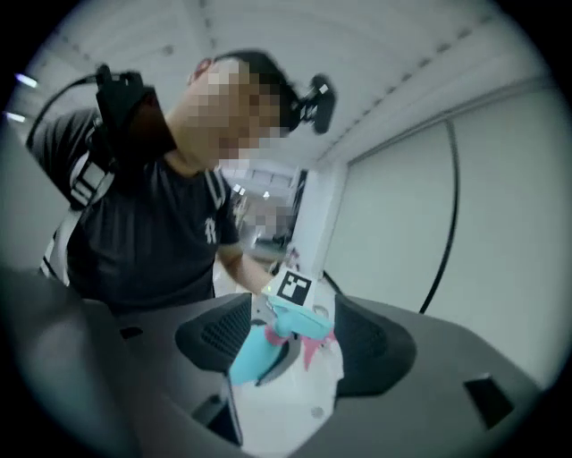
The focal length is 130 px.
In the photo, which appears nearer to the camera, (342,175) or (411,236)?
(411,236)

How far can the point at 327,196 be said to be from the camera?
239.9cm

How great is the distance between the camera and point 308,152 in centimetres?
280.0

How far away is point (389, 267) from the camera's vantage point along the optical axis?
1065mm

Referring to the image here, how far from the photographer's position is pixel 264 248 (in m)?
3.745

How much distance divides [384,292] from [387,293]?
1.29 inches

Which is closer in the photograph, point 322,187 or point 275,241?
point 322,187

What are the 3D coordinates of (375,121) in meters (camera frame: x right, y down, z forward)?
(0.970, -1.214, 1.116)

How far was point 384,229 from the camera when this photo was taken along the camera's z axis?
3.997 feet

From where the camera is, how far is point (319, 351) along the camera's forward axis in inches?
20.29

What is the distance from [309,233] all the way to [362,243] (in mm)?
1530

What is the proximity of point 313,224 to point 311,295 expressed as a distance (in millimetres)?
2704

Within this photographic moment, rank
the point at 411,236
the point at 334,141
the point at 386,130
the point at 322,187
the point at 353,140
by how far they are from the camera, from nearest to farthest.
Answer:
the point at 411,236
the point at 386,130
the point at 353,140
the point at 334,141
the point at 322,187

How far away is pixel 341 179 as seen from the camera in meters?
2.208

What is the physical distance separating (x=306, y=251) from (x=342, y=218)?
1181 mm

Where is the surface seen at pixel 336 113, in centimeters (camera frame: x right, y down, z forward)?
(64.1, -158.1, 144.5)

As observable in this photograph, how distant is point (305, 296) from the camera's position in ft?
0.701
